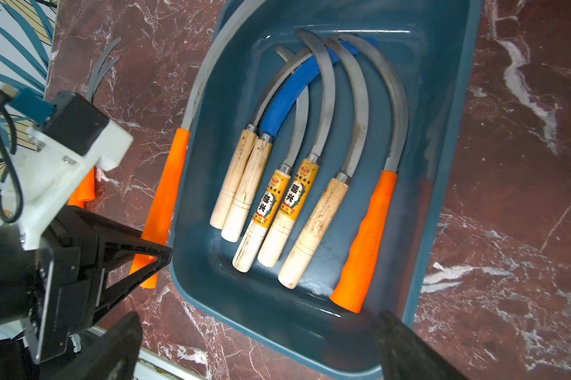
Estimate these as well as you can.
The shallow dark teal plastic tray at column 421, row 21: left or right of the hand?
right
Lateral offset, tool tip to the orange handle at column 349, row 294? Say it as you would aloud.
ten centimetres right
Please report the distance between the lens and the shallow dark teal plastic tray. Say it as you would aloud.
twenty-five centimetres
Tell me whether the jaws would still fall short of the orange handle at column 349, row 294 once pushed 16 centimetres along their axis.
no
